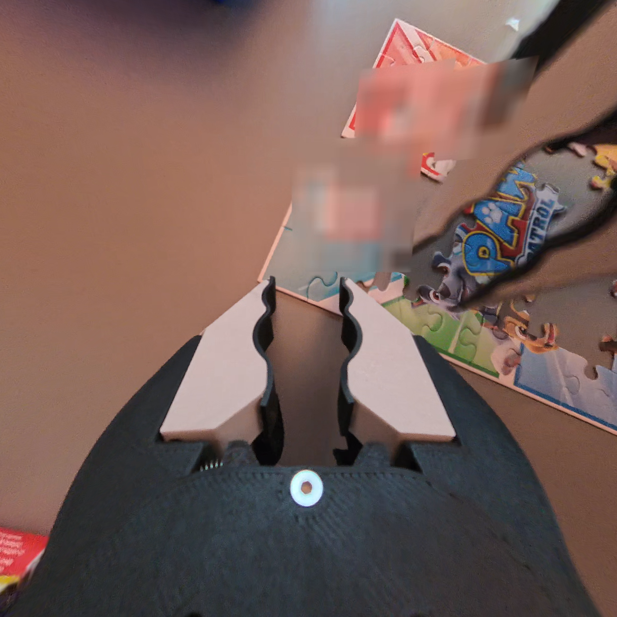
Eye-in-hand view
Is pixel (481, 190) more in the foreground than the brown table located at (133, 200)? Yep
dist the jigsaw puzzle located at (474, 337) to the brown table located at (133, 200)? 22.7cm
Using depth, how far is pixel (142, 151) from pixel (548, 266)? 22.5cm
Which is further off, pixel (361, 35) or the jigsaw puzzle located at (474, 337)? Pixel (361, 35)
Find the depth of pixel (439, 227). 12.8cm
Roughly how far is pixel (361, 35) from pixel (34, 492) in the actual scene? 34.7cm
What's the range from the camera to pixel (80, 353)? 13.7cm
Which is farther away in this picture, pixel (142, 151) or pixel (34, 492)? Pixel (142, 151)
